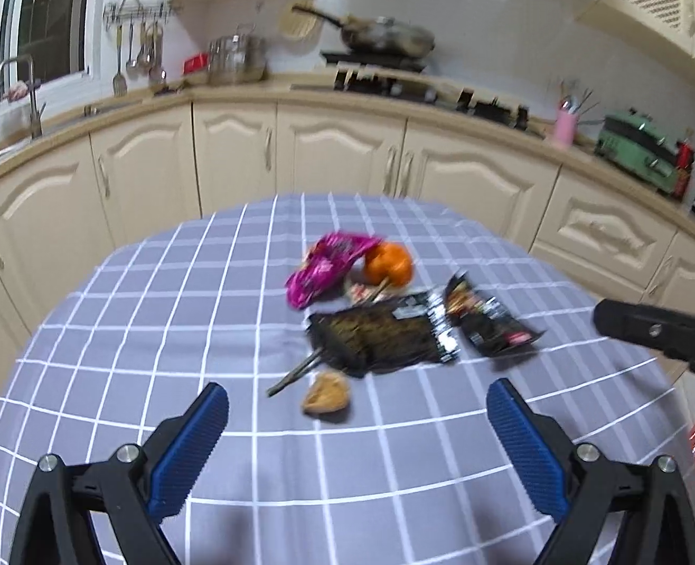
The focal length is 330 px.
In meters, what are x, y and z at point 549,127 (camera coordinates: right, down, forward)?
(0.743, -0.586, 0.936)

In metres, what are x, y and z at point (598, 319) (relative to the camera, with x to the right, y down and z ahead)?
(0.124, 0.017, 0.124)

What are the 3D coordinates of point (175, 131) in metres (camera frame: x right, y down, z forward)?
(-0.624, -0.549, 0.970)

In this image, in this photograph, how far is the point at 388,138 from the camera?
2.600ft

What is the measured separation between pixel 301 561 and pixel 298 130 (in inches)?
38.54

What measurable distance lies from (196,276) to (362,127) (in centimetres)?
71.1

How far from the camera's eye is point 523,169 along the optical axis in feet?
2.23

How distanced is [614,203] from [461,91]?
60.3 cm

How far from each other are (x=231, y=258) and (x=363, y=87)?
0.89 meters

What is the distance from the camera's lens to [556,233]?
717mm

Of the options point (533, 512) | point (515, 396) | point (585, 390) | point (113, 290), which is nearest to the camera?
point (515, 396)

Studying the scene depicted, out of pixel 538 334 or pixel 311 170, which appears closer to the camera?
pixel 538 334

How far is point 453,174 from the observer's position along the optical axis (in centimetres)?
76.9

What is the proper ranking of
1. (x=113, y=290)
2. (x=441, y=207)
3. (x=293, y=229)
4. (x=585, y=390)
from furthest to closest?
1. (x=441, y=207)
2. (x=293, y=229)
3. (x=113, y=290)
4. (x=585, y=390)

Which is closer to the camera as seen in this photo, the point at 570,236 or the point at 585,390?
the point at 585,390

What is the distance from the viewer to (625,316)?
0.353ft

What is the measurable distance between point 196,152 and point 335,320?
117.9 cm

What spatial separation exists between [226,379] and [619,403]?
0.28m

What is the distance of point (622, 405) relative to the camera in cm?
16.6

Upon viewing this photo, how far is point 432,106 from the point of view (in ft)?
2.46

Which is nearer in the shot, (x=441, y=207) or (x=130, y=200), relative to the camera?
(x=441, y=207)

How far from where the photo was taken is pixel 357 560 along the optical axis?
0.10 metres

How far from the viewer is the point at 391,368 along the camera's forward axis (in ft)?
0.64
